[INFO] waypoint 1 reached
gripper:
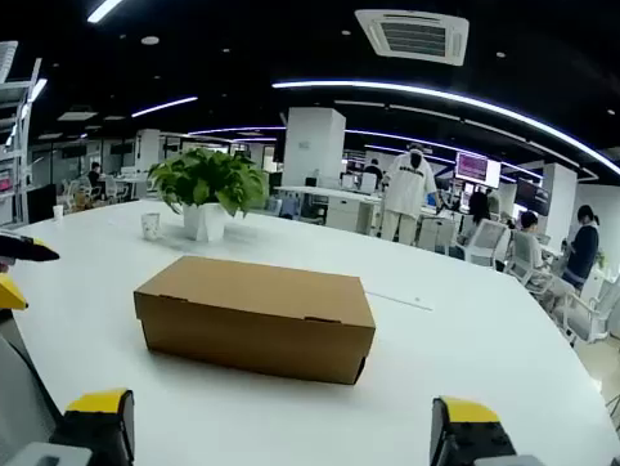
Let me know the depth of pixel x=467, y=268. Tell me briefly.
Around 0.92 m.
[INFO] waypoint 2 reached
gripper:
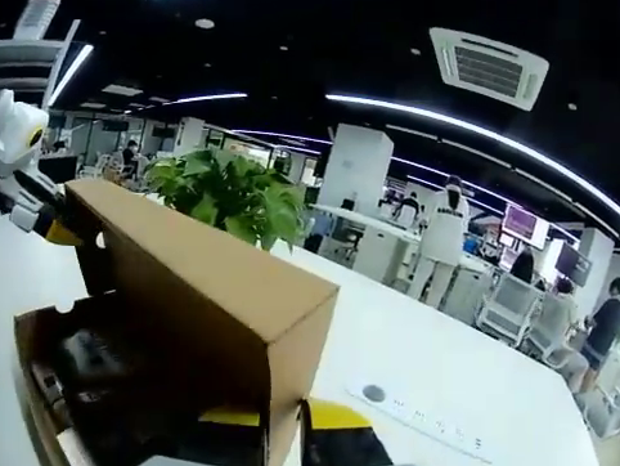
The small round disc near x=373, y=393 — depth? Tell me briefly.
0.37 m, roughly.
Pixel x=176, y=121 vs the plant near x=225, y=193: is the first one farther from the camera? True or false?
true
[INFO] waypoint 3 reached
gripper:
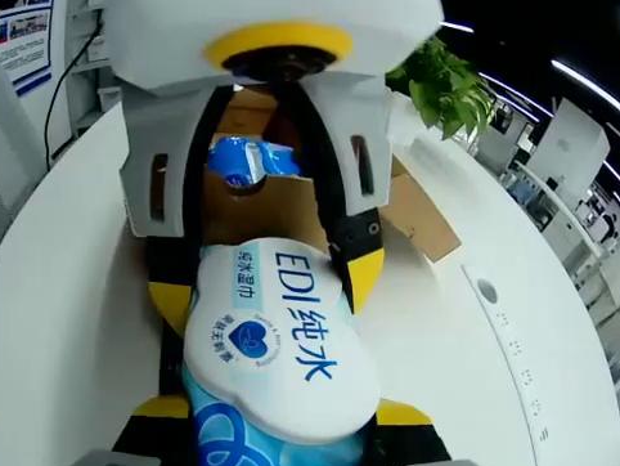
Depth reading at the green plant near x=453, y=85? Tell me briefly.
About 0.44 m.
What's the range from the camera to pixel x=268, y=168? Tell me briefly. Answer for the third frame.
About 0.23 m from the camera.
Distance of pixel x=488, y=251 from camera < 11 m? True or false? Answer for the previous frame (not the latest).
true
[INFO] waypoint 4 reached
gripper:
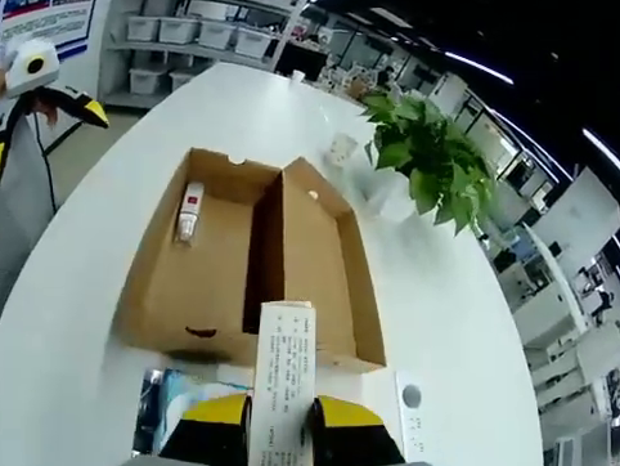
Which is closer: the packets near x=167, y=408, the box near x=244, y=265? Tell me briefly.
It's the packets.
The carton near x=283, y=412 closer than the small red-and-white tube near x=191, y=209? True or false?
true
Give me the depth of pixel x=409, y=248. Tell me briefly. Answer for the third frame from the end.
The camera is 3.28 m from pixel x=409, y=248.
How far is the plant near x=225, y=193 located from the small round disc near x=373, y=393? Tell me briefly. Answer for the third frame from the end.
Approximately 0.46 m.
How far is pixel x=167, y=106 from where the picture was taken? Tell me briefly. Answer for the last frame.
0.65 m, roughly.
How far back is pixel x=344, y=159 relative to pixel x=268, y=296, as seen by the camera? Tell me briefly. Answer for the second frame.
Pixel x=344, y=159 sits 5.36 m further back.
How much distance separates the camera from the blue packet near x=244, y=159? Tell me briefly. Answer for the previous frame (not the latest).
Somewhere near 0.23 m.
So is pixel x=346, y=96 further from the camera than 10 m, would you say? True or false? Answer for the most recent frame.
false
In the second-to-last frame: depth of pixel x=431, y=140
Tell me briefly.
I'd say 0.83 m.
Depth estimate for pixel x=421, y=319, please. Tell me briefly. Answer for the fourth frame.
Approximately 0.47 m.
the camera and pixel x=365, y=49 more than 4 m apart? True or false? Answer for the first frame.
false
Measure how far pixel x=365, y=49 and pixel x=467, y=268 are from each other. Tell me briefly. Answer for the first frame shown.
Roughly 3.10 m in a straight line.
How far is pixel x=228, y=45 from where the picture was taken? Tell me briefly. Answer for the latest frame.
It's roughly 1.82 m from the lens.
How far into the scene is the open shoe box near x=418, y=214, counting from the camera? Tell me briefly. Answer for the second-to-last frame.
Approximately 0.21 m.
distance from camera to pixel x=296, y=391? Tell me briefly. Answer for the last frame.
Roughly 0.10 m from the viewpoint.
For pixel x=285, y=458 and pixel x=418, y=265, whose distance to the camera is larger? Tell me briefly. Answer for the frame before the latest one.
Probably pixel x=418, y=265.
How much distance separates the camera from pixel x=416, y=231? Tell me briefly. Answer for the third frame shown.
0.23 m or so.
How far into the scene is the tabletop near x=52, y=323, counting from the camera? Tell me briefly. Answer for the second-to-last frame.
Around 0.12 m.
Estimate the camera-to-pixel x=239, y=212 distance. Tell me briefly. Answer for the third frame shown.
Roughly 0.18 m.
